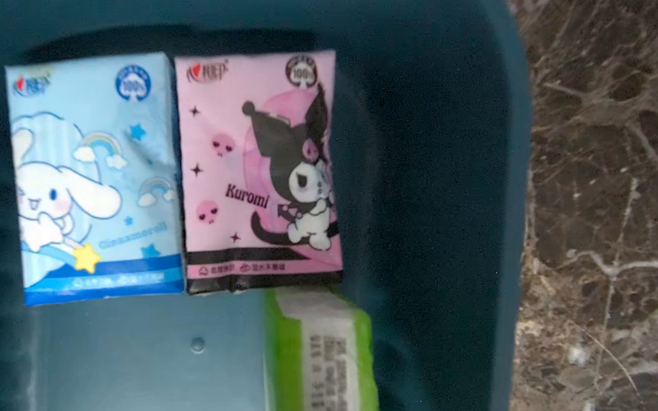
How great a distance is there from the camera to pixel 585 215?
0.187 m

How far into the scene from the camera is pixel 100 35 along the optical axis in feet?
0.428

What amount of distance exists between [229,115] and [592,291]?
16.7cm

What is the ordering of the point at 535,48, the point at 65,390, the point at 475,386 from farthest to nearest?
the point at 535,48 > the point at 65,390 > the point at 475,386

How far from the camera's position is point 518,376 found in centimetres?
18.1

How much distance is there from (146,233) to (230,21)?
2.82 inches

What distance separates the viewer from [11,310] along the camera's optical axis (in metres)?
0.124

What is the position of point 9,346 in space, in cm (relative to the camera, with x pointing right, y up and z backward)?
(-11.8, -4.8, -12.4)

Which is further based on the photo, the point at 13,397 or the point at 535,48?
the point at 535,48

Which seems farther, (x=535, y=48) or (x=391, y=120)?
(x=535, y=48)

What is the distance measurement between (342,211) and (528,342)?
0.096 metres

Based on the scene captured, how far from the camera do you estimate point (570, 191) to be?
18.6 cm

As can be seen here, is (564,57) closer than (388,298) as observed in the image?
No

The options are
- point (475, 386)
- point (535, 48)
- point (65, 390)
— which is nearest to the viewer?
point (475, 386)

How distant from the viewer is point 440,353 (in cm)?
12.7

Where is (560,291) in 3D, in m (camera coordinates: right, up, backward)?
(0.095, -0.034, -0.185)

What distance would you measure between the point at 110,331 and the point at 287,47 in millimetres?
121

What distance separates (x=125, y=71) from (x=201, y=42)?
33 millimetres

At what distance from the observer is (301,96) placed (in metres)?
0.126

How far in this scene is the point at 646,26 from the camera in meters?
0.193

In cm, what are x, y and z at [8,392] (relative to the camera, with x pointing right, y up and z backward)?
(-11.9, -6.5, -12.3)

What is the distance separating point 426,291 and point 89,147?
11.8 centimetres

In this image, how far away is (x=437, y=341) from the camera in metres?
0.129
